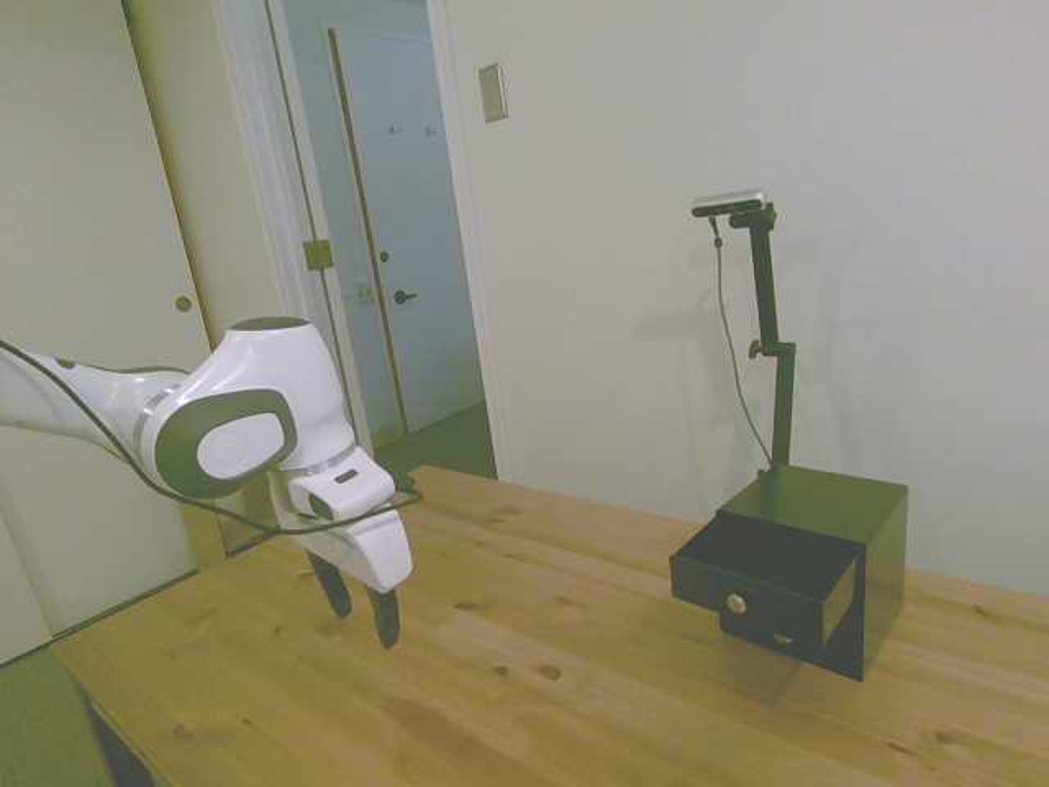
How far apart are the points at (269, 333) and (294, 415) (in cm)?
7.2
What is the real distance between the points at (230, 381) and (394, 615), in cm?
29.1
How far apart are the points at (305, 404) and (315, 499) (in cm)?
8.6
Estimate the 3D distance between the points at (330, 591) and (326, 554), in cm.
7.8
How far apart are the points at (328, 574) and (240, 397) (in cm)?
26.9
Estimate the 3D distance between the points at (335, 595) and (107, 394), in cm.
31.2
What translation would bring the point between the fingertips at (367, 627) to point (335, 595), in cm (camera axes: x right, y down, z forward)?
-3.9, -3.0, 1.2
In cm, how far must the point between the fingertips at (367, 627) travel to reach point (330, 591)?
5.7
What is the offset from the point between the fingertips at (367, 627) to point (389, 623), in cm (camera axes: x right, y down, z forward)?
3.3, -2.0, -4.6
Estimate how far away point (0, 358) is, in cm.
48.4
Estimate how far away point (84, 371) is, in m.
0.54
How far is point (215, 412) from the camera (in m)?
0.50
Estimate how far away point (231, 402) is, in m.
0.51
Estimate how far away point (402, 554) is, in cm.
59.9
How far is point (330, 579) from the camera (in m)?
0.71
